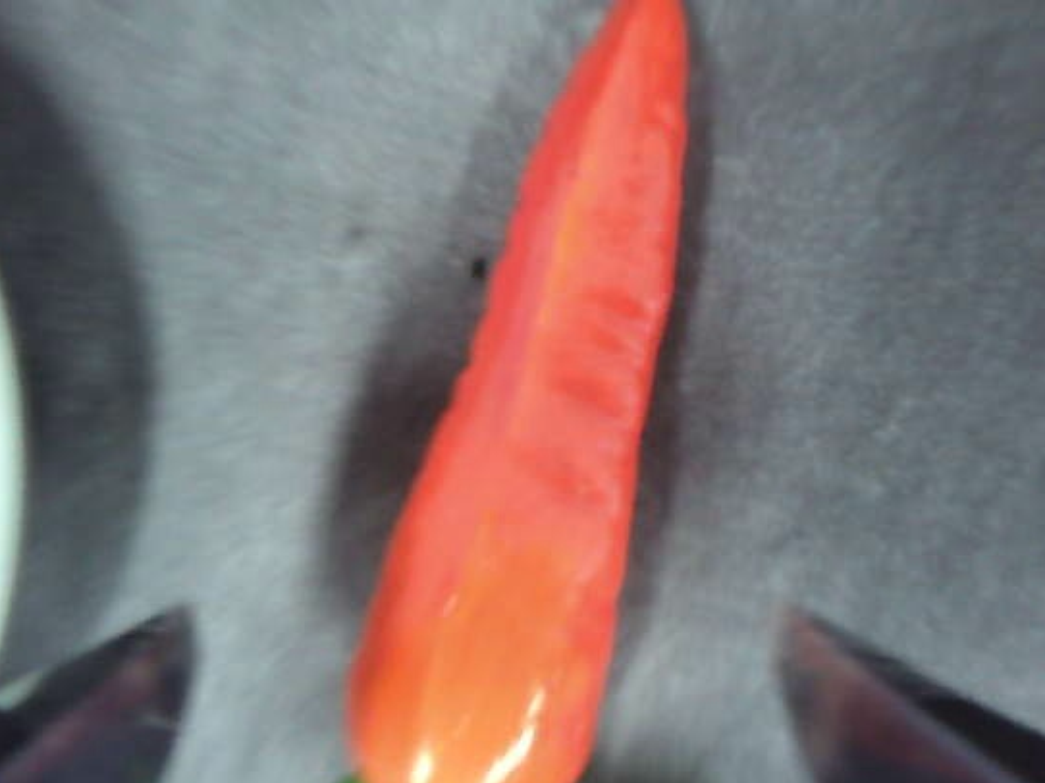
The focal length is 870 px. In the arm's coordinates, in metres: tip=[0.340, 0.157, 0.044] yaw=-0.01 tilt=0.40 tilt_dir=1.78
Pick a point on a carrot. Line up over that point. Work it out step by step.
Carrot: pixel (484, 654)
Spot straight below the gripper: (488, 628)
Gap right in the picture ≈ 0.000 m
Gap up in the picture ≈ -0.003 m
Picture right, in the arm's axes = (cos(yaw), sin(yaw)) = (cos(-0.01), sin(-0.01)) = (1.000, -0.010)
Picture up, in the arm's axes = (-sin(yaw), cos(yaw)) = (0.010, 1.000)
Move = gap right · picture right + gap up · picture up = 0.000 · (1.000, -0.010) + (-0.003) · (0.010, 1.000) = (0.000, -0.003) m
New position = tip + move = (0.340, 0.157) + (0.000, -0.003) = (0.340, 0.154) m
Length of the move = √(0.000² + (-0.003)²) = 0.003 m
Lined up to begin with (within 0.02 m)? 0.003 < 0.02, so yes
